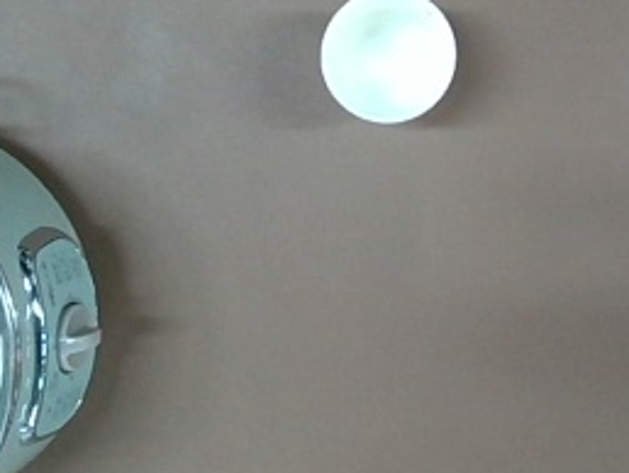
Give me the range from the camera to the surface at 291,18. 62.4 centimeters
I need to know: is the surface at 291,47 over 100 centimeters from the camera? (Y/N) N
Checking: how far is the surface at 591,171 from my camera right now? 61.5 centimeters
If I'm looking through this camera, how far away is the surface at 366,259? 63.6 centimeters
